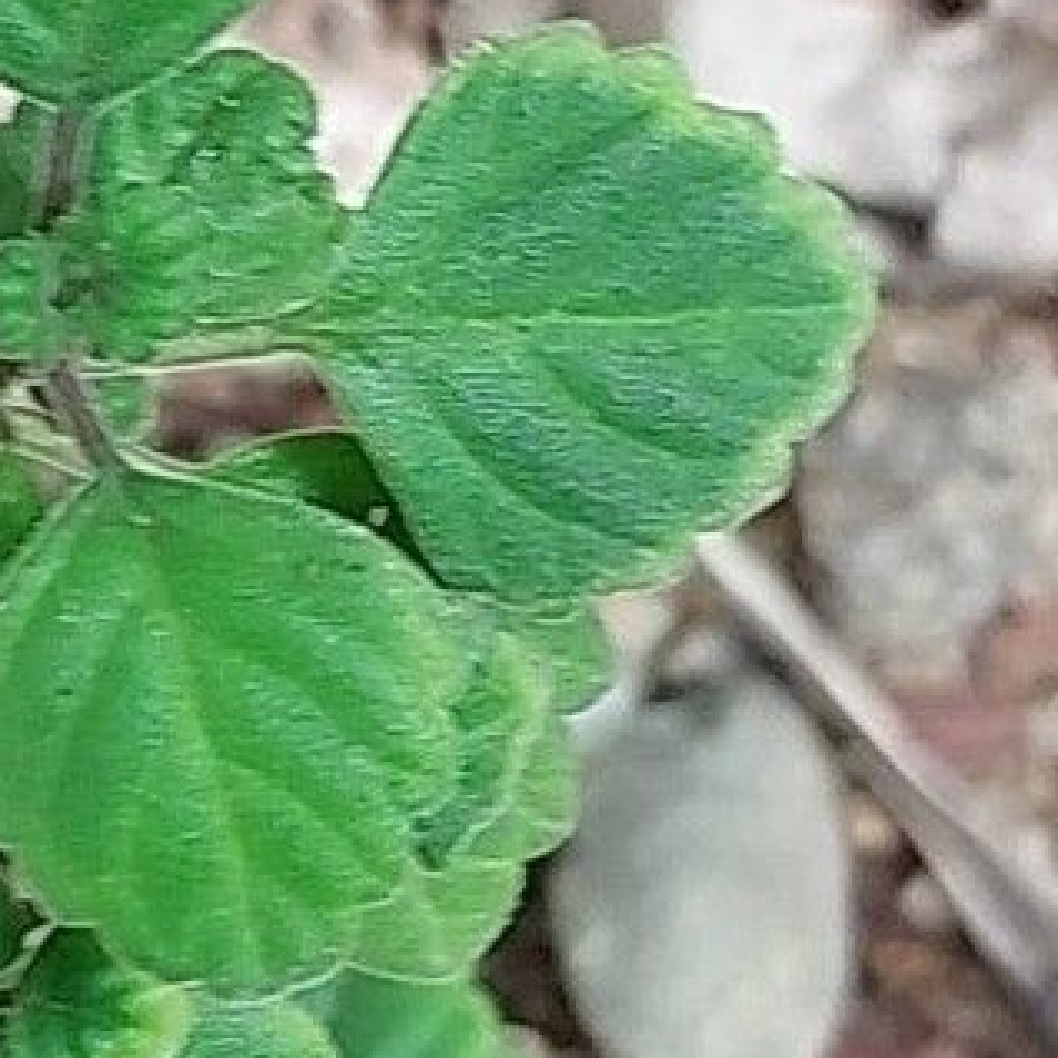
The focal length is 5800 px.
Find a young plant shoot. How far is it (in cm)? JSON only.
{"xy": [1, 430], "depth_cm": 30.6}
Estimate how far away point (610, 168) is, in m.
0.29
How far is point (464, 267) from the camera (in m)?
0.29
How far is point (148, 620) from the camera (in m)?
0.28
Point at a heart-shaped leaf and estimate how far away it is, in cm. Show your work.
Pixel: (583, 321)
Endpoints: (504, 593), (663, 54)
Apparent span = sqrt((663 - 504)**2 + (593 - 54)**2) = 562 px
True span ~ 2.8 cm
Depth = focal length * true span / apparent span = 5800 * 2.8 / 562 = 28.9 cm
